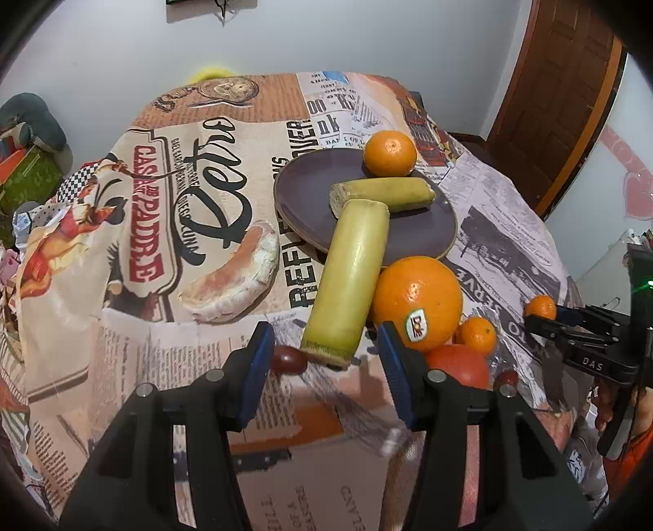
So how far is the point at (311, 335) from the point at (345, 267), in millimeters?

47 mm.

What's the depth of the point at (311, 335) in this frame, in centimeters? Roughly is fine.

14 cm.

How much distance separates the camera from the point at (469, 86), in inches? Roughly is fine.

51 in.

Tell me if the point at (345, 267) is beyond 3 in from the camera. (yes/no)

Yes.

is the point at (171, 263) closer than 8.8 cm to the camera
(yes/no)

No.

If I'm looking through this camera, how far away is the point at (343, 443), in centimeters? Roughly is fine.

13 cm.

